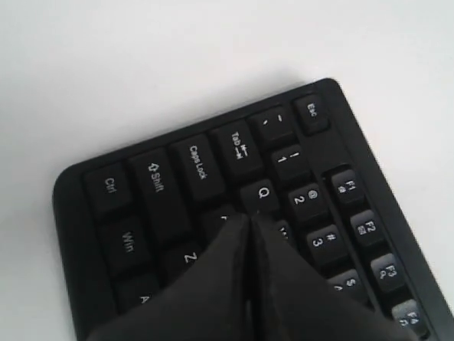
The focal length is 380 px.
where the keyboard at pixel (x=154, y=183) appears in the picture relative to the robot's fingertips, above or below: Above.
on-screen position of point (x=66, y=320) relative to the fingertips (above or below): Below.
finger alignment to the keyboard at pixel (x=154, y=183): Left: 3.9 centimeters, then up: 0.6 centimeters.
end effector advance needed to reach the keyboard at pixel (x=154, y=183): 4.6 centimeters.
